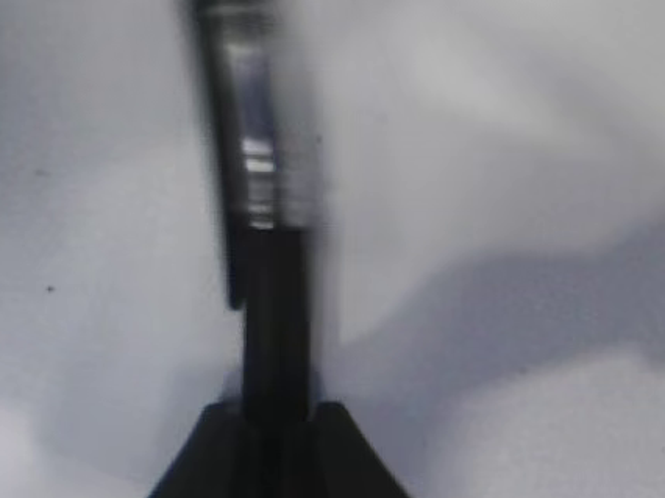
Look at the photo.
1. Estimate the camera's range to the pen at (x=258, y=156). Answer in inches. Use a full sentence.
The pen at (x=258, y=156) lies at roughly 4.4in from the camera.
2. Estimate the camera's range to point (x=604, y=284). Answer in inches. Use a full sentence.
Point (x=604, y=284) lies at roughly 4.7in from the camera.
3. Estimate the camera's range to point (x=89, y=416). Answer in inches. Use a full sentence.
Point (x=89, y=416) lies at roughly 4.8in from the camera.
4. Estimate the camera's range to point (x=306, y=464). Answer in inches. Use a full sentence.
Point (x=306, y=464) lies at roughly 4.1in from the camera.
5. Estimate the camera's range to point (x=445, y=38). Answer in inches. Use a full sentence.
Point (x=445, y=38) lies at roughly 4.4in from the camera.
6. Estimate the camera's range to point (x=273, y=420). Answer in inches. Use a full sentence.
Point (x=273, y=420) lies at roughly 4.6in from the camera.
